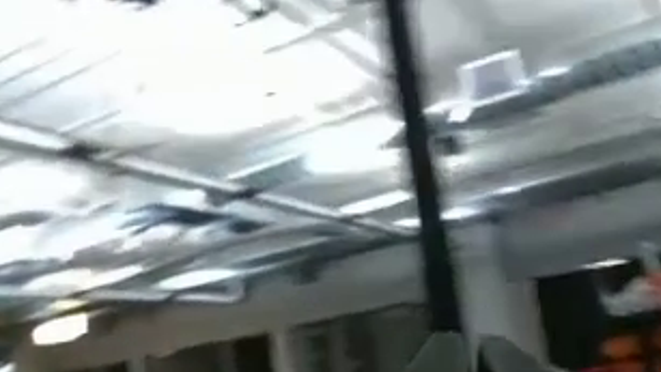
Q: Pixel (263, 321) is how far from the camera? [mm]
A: It's roughly 4928 mm from the lens.
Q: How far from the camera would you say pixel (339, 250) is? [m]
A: I'd say 5.013 m.
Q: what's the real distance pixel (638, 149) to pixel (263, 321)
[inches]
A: 110.0 in
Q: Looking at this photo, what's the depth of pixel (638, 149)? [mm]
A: Pixel (638, 149) sits about 4308 mm away.
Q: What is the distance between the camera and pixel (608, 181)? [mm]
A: 4512 mm or so.
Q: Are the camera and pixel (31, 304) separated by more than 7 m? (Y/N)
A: N
